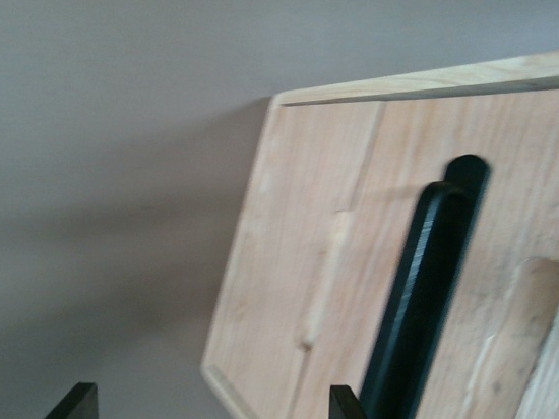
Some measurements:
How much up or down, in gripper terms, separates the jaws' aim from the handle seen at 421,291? up 30 millimeters
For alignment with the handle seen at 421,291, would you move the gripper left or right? right
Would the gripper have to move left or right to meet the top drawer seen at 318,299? right
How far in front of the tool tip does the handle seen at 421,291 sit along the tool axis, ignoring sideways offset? 12 millimeters
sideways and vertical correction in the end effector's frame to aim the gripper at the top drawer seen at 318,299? right 79 millimeters and down 20 millimeters
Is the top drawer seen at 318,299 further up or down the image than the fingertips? up
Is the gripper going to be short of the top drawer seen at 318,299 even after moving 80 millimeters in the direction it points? yes
